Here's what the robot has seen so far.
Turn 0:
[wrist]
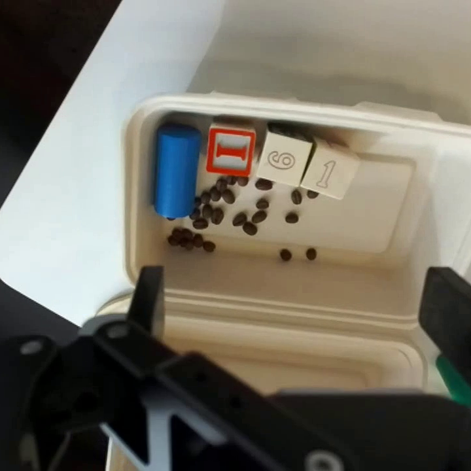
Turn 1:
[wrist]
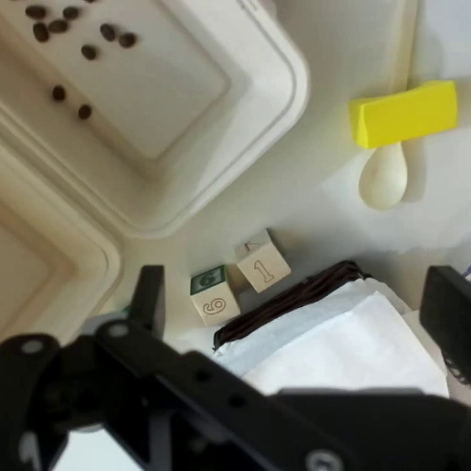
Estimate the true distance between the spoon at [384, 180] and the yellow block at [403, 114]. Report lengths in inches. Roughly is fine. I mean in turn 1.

About 2 inches apart.

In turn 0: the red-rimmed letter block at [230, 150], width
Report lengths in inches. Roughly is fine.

I'd put it at 1 inch.

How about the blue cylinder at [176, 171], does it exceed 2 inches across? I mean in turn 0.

no

